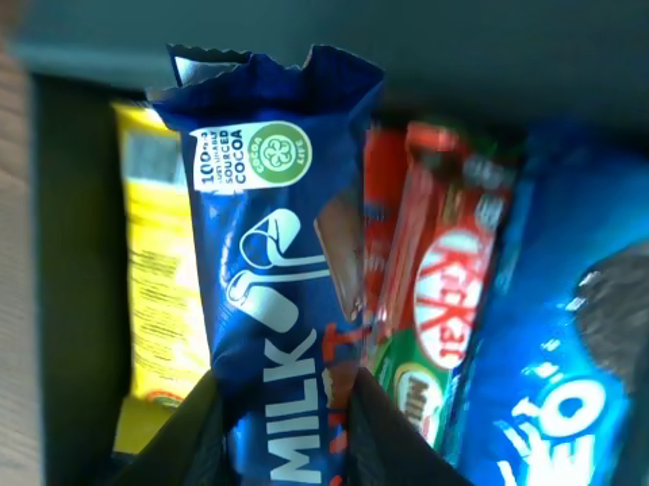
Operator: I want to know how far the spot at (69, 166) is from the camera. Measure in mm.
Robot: 142
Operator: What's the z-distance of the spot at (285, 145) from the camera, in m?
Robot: 0.068
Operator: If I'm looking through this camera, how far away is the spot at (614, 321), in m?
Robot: 0.116
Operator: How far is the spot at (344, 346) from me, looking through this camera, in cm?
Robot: 7.8
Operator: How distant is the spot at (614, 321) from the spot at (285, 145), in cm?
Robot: 9.8
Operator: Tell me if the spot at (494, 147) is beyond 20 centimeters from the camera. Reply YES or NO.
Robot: NO.
